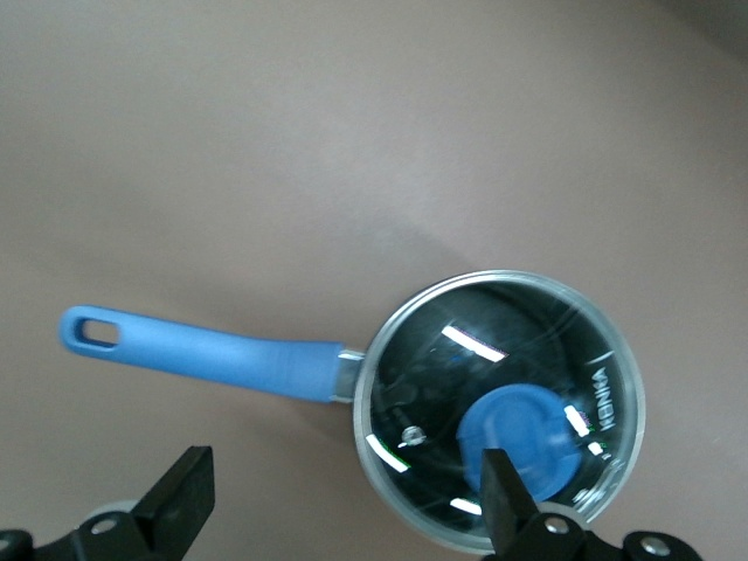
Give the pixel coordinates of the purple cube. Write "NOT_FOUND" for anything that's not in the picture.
NOT_FOUND
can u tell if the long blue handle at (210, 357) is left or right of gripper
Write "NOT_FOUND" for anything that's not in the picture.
left
